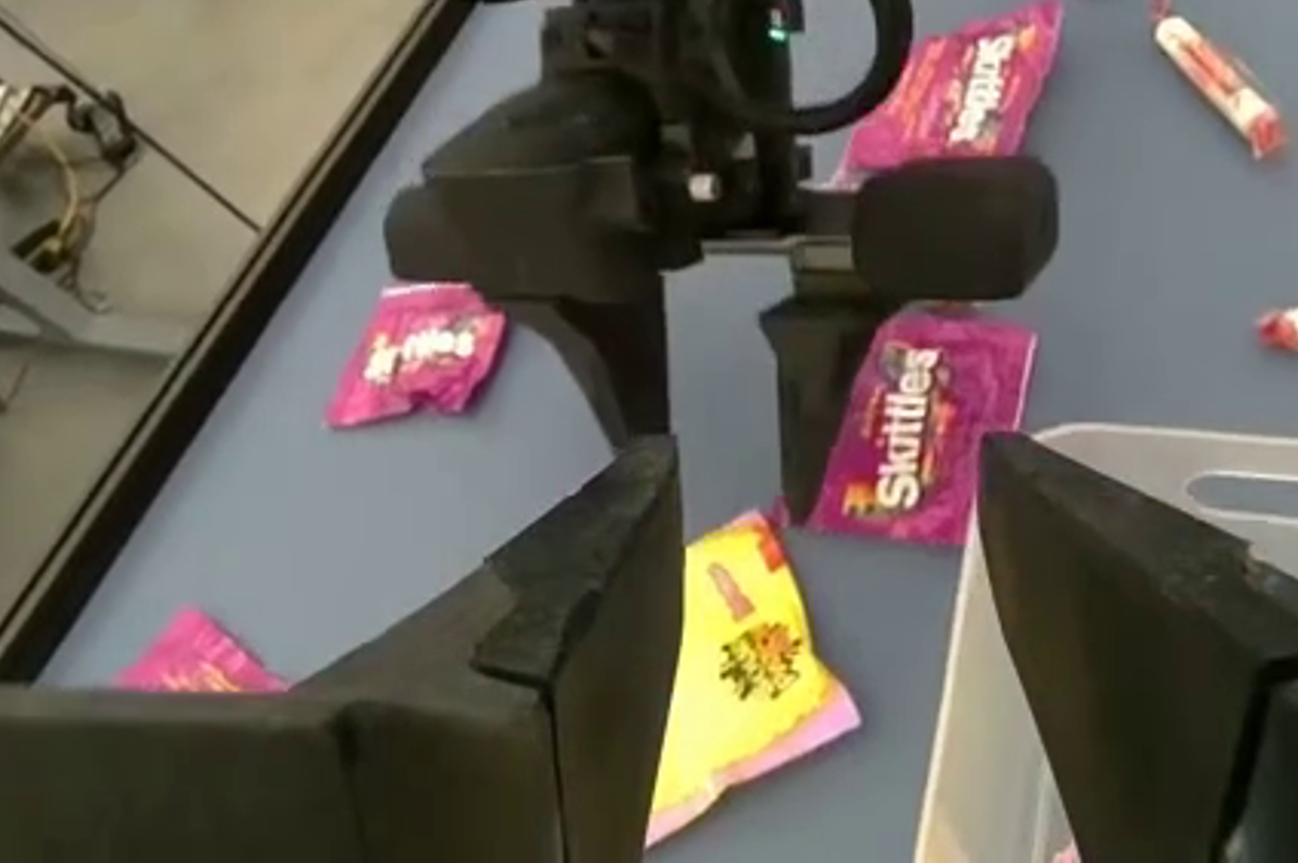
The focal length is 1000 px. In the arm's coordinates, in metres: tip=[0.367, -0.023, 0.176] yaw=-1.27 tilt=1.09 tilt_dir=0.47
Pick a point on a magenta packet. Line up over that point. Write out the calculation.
Magenta packet: at (904, 423)
Spot straight below the gripper: (957, 773)
Error right in the picture: about -0.009 m
Error up in the picture: about 0.127 m
Picture right, in the arm's axes = (cos(yaw), sin(yaw)) = (cos(-1.27), sin(-1.27)) = (0.296, -0.955)
Picture up, in the arm's axes = (-sin(yaw), cos(yaw)) = (0.955, 0.296)
Move = error right * picture right + error up * picture up = -0.009 * (0.296, -0.955) + 0.127 * (0.955, 0.296) = (0.119, 0.046) m
Goal = tip + move = (0.367, -0.023) + (0.119, 0.046) = (0.486, 0.023) m
Distance to move = sqrt(0.119^2 + 0.046^2) = 0.128 m
Lined up before the move (within 0.02 m)? 0.128 >= 0.02, so no
